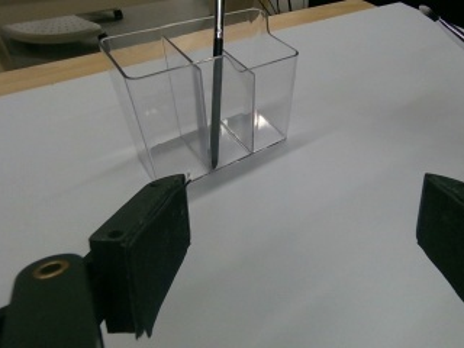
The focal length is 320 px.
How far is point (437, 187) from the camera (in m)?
0.087
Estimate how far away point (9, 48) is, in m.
1.571
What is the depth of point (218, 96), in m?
0.216
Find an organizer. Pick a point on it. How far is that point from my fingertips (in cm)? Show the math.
Where the fingertips would meet: pixel (298, 194), depth ≈ 11.4 cm
Organizer: pixel (163, 61), depth ≈ 23.5 cm
Forward = object depth - fingertip depth = 23.5 - 11.4 = 12.1 cm
Right of the fingertips ≈ -9.1 cm
Down from the fingertips ≈ -9.2 cm
Distance = √(forward² + right² + down²) = √(12.1² + (-9.1)² + (-9.2)²) = 17.7 cm
